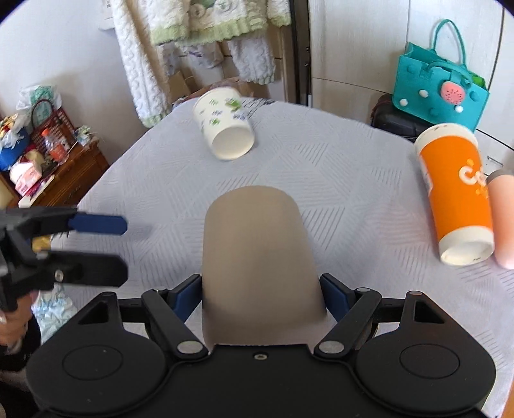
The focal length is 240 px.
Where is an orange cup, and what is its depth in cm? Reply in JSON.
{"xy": [456, 193], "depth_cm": 16.0}
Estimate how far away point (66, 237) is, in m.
0.250
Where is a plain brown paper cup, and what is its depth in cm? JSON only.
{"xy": [257, 254], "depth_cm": 11.9}
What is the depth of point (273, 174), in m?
0.264
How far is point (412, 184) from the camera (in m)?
0.237
